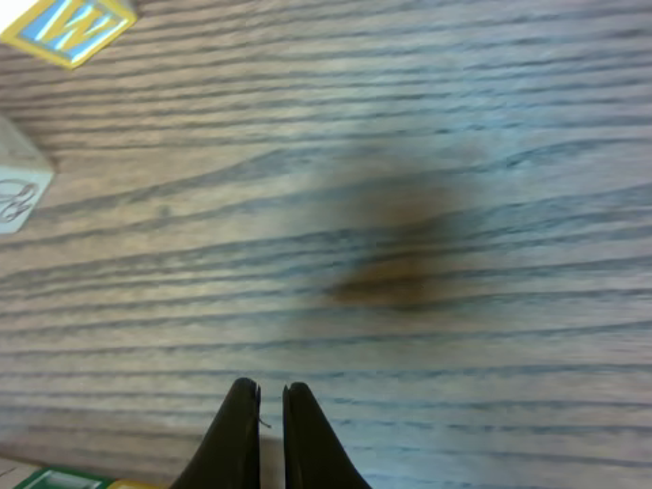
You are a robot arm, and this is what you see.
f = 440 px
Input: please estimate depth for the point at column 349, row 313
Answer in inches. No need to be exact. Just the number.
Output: 5
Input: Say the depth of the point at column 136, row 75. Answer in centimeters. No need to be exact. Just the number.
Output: 13
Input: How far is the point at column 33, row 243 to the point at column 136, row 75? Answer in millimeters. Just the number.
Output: 70
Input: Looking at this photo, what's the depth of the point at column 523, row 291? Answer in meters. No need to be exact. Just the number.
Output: 0.12
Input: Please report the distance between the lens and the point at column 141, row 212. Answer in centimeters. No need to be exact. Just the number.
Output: 14
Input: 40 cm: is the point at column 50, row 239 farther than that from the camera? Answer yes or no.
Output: No.
